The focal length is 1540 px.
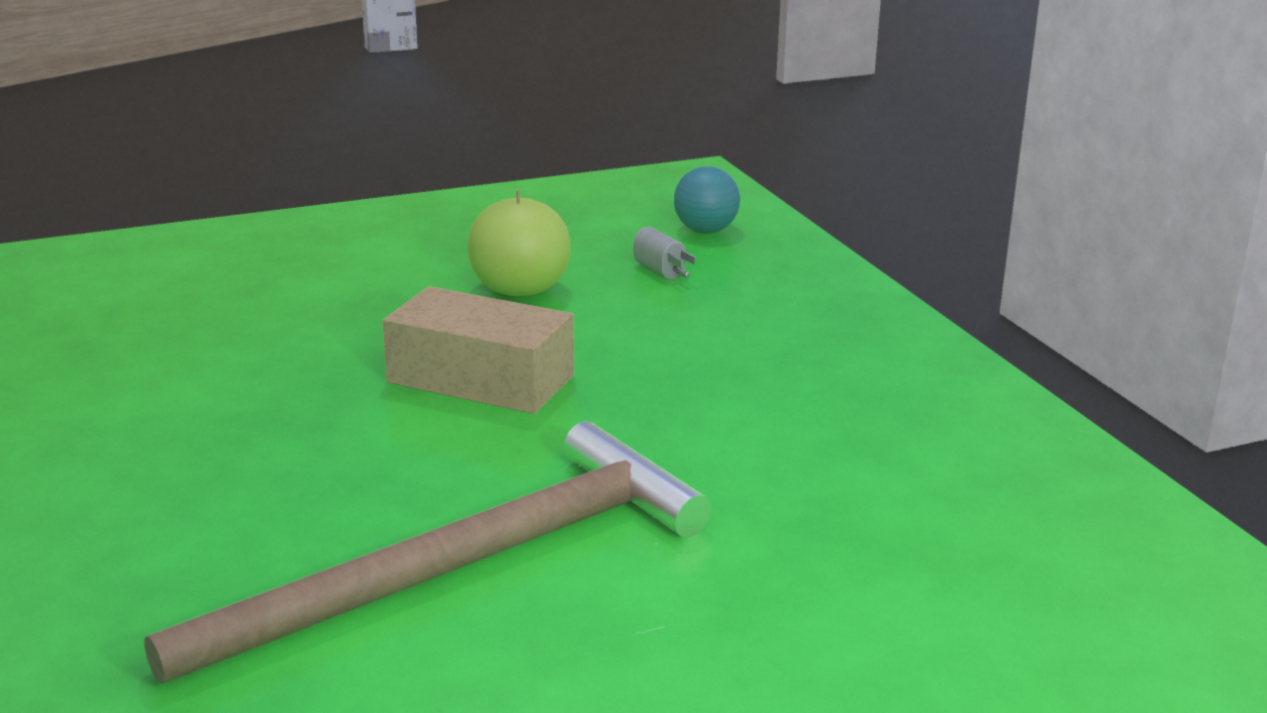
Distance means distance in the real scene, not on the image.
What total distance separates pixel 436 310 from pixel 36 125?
304.0cm

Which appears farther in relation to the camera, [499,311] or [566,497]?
[499,311]

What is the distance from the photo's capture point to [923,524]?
905 mm

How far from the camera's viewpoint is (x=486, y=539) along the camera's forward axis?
0.852 meters

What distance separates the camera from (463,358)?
1.025m

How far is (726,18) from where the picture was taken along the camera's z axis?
479.5cm

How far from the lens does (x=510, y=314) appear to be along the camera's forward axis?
104.8 centimetres

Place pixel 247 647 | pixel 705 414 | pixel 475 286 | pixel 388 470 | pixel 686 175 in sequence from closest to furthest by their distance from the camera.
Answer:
1. pixel 247 647
2. pixel 388 470
3. pixel 705 414
4. pixel 475 286
5. pixel 686 175

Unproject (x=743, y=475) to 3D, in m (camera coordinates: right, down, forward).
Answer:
(0.068, 0.074, 0.953)

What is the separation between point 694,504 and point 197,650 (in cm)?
28.4

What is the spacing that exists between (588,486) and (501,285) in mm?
312

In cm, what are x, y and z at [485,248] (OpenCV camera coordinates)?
(-11.1, -8.1, 115.7)

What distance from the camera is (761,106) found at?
395.6cm

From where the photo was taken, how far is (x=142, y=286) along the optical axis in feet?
3.946

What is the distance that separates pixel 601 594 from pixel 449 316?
281 millimetres

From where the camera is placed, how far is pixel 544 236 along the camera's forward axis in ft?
3.795

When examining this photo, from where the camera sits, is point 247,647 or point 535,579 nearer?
point 247,647
